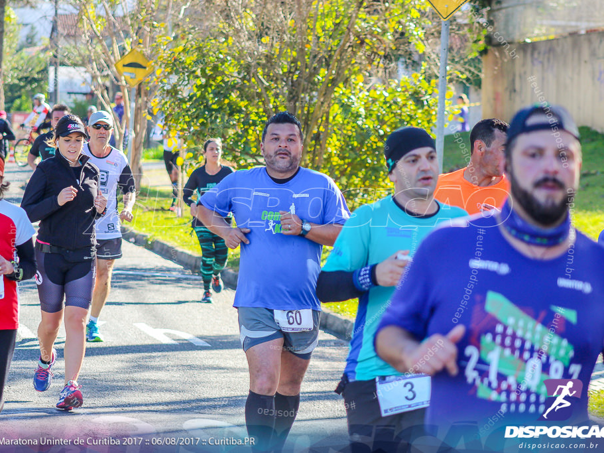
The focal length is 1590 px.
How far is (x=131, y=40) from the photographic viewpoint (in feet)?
117

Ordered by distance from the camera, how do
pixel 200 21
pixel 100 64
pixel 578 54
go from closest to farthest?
pixel 200 21 → pixel 578 54 → pixel 100 64

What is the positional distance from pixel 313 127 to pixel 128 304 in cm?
419

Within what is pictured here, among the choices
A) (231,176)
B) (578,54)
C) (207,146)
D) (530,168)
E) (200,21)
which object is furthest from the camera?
(578,54)

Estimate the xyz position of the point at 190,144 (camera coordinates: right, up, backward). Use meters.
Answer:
(-1.62, 1.20, -23.15)

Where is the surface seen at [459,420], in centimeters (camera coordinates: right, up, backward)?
(45, -55, -454)

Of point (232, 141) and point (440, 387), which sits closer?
point (440, 387)

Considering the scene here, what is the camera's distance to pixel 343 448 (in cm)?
964

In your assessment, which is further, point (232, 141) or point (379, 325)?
point (232, 141)

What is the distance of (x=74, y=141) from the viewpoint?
1146cm

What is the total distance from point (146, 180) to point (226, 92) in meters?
25.5

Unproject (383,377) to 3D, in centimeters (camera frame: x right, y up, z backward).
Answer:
(32, -60, -627)

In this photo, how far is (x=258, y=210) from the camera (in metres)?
9.23

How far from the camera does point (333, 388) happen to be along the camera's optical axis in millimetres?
12800

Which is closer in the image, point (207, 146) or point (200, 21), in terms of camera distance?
point (207, 146)

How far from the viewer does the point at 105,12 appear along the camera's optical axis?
1344 inches

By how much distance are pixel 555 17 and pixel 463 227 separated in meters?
26.5

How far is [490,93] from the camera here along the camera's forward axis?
3192 cm

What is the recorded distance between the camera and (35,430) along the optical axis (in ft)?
32.8

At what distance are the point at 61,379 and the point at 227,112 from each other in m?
10.1

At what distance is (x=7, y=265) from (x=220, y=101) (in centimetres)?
1350

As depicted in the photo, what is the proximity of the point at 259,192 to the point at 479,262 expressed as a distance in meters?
5.03

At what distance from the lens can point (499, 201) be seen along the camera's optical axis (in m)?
9.70
